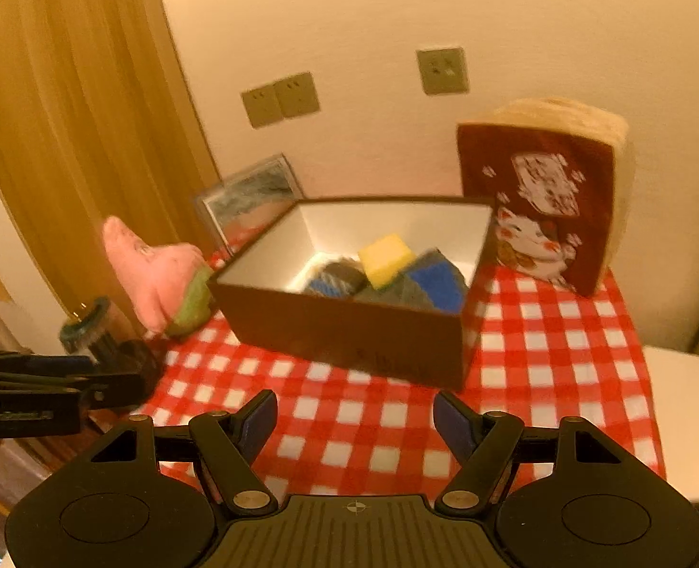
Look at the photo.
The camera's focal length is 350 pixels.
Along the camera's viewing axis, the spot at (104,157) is 51.4 cm out.
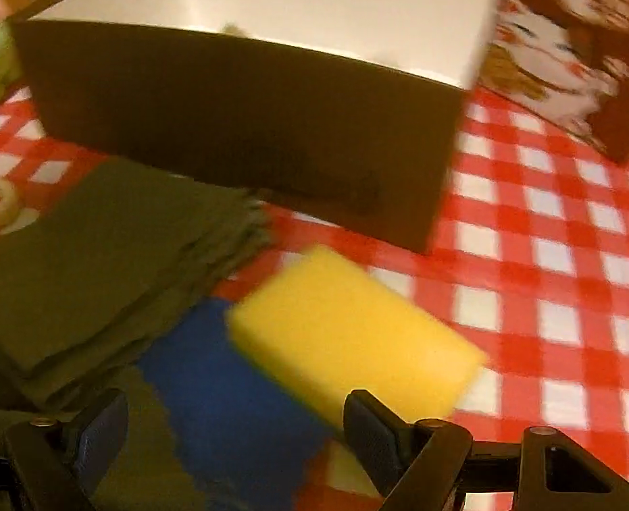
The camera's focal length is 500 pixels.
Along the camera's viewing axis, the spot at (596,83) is 37.2 cm out.
